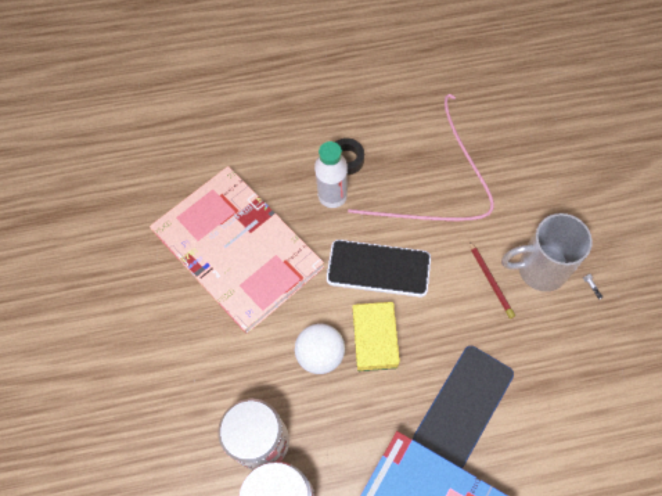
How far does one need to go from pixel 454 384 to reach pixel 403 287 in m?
0.15

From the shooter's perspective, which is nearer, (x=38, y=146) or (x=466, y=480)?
(x=466, y=480)

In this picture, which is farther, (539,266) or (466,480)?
(539,266)

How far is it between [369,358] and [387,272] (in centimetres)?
13.6

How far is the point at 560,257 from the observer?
989 millimetres

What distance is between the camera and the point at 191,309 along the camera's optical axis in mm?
981

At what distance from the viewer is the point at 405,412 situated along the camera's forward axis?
915 millimetres

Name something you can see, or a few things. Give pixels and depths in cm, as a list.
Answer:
- mug [560, 245]: 98.0 cm
- pencil [492, 281]: 97.2 cm
- book [237, 248]: 99.4 cm
- phone [378, 268]: 98.7 cm

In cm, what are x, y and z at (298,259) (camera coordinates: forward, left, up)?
(98.4, 4.6, -1.7)

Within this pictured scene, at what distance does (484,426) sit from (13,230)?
0.73 m

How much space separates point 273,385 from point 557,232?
445mm

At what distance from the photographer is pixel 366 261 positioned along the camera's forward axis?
992mm

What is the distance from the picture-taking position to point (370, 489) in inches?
32.43

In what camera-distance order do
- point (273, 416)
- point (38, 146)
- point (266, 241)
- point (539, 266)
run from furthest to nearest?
point (38, 146)
point (266, 241)
point (539, 266)
point (273, 416)

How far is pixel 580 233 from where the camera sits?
0.91 metres

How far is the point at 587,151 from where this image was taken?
3.479 feet

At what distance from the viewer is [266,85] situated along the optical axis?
3.691ft

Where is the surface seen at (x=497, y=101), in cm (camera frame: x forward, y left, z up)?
(110.1, -26.7, 23.3)
